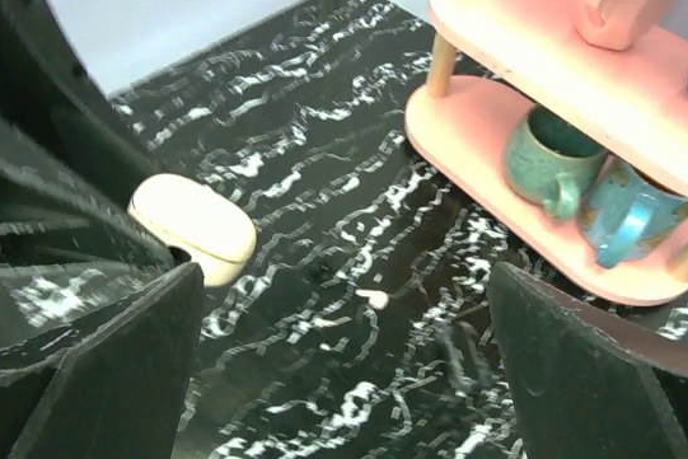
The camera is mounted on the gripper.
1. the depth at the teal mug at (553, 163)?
50.6 centimetres.
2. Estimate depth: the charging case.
19.5 centimetres.
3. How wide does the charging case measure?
2.8 centimetres.
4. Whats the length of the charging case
5.2 centimetres.
